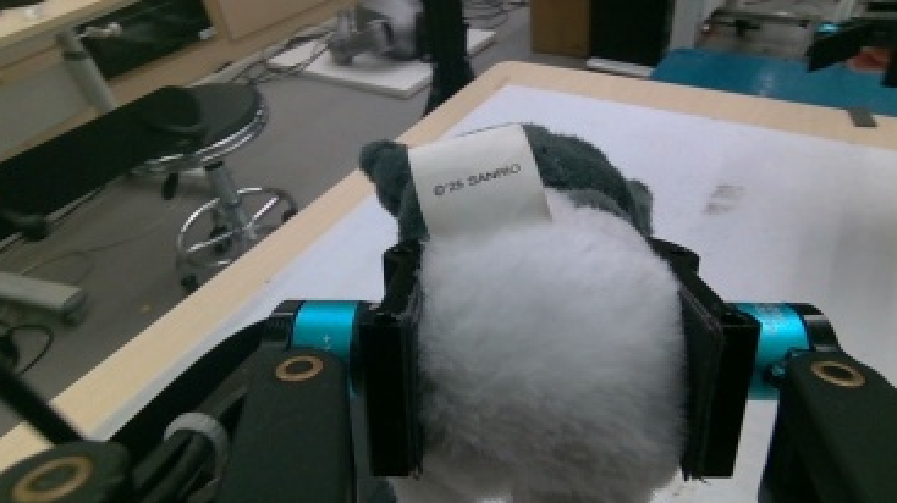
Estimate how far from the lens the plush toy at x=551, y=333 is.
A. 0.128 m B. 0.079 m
B. 0.079 m

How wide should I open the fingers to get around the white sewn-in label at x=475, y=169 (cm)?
2.1 cm

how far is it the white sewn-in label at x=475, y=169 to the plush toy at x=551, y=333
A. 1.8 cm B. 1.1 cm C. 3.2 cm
C. 3.2 cm

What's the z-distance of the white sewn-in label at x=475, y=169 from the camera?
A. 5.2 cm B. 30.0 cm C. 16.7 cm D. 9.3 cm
D. 9.3 cm

